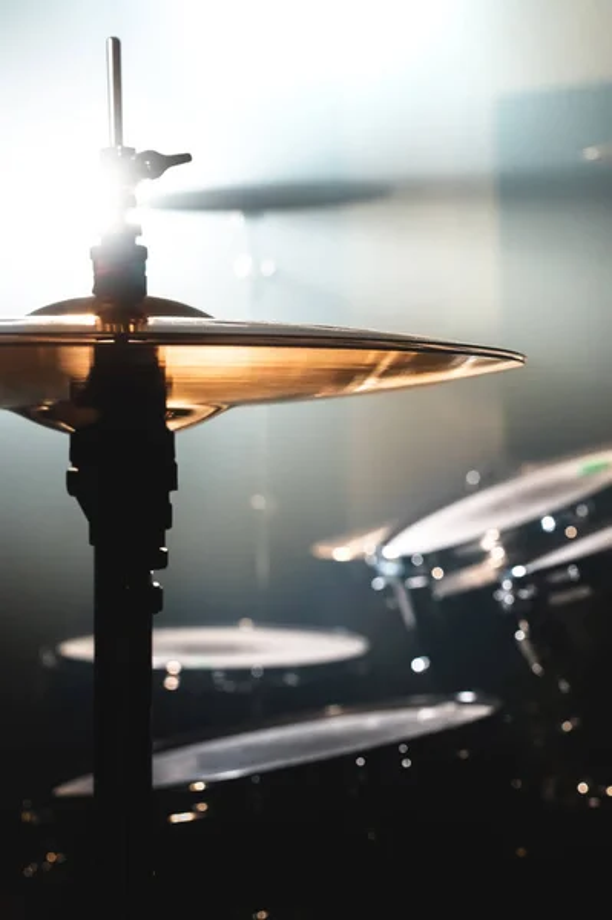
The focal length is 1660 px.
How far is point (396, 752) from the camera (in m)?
1.089
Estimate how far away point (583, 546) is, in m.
1.168
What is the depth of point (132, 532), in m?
0.845
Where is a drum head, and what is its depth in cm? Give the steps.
Location: (304, 742)
Edges: (55, 791), (494, 706)
Apparent span = √((494 − 55)² + (791 − 706)²) = 447 px
True span ≈ 31.0 cm
Distance from the camera = focal length × true span ÷ apparent span = 1660 × 31.0 ÷ 447 = 115.1 cm
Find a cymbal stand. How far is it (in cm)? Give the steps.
Location: (123, 523)
Edges: (117, 45), (117, 903)
Apparent span = 903 − 45 = 858 px
True span ≈ 44.0 cm
Distance from the camera = focal length × true span ÷ apparent span = 1660 × 44.0 ÷ 858 = 85.1 cm
